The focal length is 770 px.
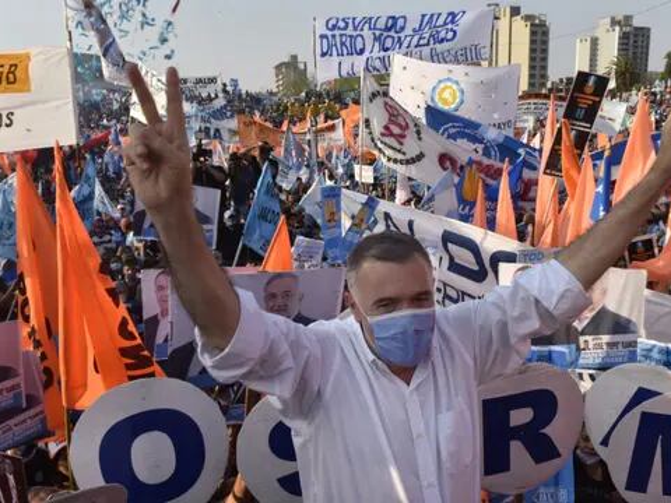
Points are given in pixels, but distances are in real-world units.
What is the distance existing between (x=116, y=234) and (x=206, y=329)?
9358mm

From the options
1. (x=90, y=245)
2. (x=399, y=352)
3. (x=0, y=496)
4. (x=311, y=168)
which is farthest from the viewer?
(x=311, y=168)

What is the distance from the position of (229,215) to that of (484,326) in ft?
27.4

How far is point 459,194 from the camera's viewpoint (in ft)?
27.3

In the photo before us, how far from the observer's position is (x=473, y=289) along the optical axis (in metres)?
4.62

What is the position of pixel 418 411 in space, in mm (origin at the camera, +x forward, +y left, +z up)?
(1755, -191, -367)

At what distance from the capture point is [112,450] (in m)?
2.94

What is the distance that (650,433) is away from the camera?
2.85 meters

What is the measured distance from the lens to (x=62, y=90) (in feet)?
18.2

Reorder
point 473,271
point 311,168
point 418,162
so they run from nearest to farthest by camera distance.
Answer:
point 473,271 < point 418,162 < point 311,168

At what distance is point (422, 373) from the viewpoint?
71.5 inches

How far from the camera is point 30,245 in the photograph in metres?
4.31

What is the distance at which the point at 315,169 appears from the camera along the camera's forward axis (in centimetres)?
1305

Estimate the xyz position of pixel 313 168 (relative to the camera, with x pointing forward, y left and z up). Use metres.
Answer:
(13.26, 0.37, 1.43)

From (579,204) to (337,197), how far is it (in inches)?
99.3

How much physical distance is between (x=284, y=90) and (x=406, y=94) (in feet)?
192

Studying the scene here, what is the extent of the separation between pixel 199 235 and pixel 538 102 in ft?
64.2

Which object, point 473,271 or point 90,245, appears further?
point 473,271

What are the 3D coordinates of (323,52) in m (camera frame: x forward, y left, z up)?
(10.97, 0.17, 2.84)

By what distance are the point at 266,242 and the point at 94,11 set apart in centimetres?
293

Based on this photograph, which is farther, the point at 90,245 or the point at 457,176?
the point at 457,176

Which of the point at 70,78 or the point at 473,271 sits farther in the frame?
the point at 70,78

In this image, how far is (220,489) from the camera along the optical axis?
3.83m
